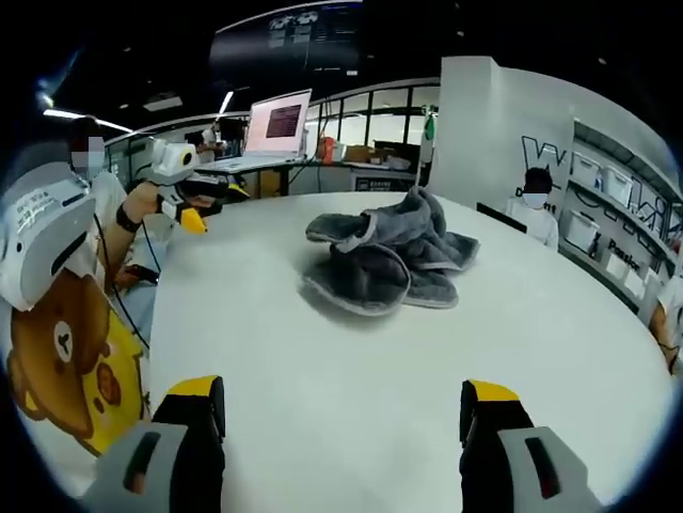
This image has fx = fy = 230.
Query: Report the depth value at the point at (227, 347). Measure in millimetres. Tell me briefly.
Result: The point at (227, 347) sits 193mm from the camera.
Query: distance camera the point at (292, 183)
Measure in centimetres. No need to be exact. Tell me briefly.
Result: The point at (292, 183) is at a depth of 192cm.
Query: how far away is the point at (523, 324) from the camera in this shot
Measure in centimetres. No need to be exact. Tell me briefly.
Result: The point at (523, 324) lies at roughly 25cm from the camera.
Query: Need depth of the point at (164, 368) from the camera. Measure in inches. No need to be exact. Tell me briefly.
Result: Relative to the camera, the point at (164, 368) sits at a depth of 6in.
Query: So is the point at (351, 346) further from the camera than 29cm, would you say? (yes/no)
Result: no
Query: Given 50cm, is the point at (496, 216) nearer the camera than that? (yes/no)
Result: no
